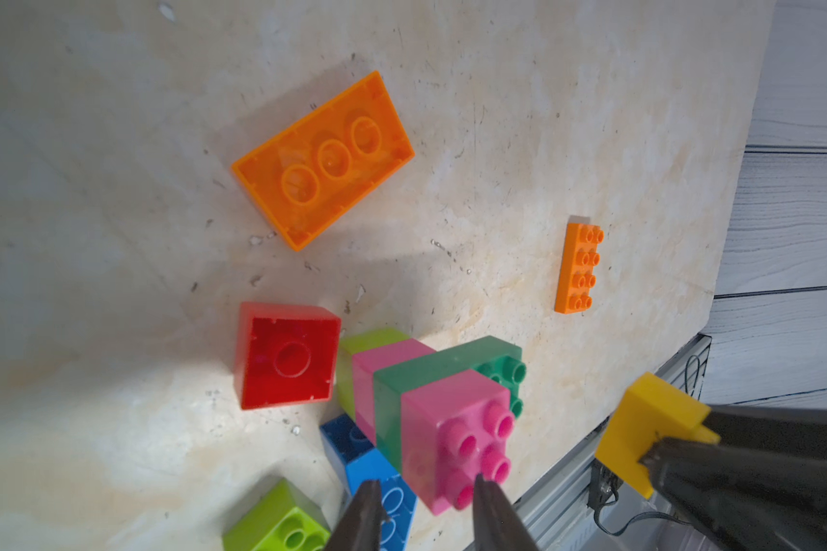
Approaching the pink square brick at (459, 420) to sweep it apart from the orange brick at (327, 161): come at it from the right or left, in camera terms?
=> left
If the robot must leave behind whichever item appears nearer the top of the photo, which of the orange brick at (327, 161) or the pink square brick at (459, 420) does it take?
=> the pink square brick
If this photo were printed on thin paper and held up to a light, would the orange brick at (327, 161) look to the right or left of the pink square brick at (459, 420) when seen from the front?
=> left
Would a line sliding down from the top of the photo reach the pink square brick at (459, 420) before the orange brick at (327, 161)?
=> no
